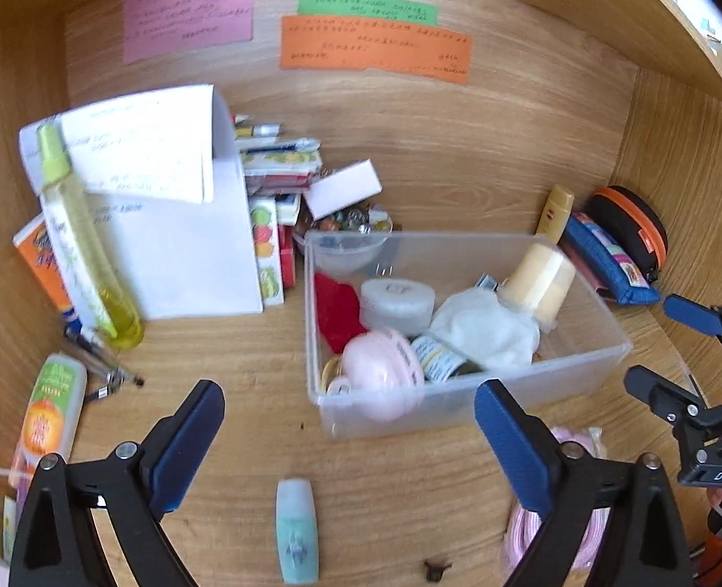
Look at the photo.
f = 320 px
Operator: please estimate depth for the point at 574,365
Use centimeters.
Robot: Approx. 18.6 cm.
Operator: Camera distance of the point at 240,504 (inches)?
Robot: Approx. 6.6 in.
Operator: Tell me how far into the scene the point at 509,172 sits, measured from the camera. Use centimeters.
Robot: Approx. 38.7 cm.
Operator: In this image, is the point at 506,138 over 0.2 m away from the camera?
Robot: Yes.
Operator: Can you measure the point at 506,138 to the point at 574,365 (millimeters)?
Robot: Approx. 305 mm.
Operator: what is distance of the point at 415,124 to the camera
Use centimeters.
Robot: Approx. 32.9 cm.
